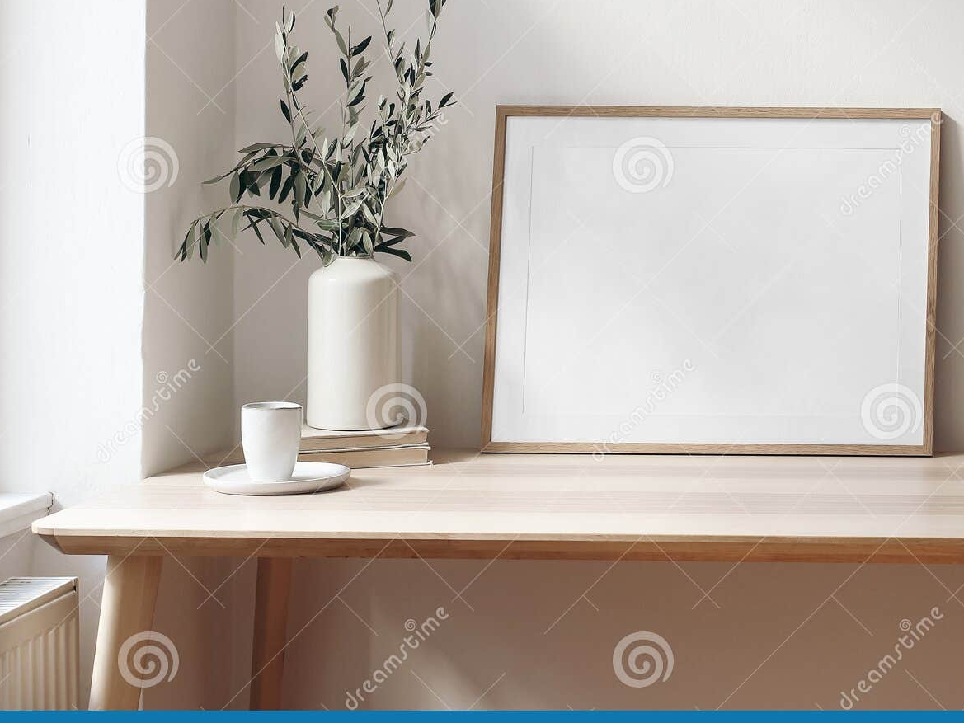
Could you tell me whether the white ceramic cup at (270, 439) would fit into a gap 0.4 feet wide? yes
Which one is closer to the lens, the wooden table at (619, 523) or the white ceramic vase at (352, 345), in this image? the wooden table
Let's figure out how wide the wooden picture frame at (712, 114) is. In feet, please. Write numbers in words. two feet
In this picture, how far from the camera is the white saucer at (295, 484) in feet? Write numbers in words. five feet
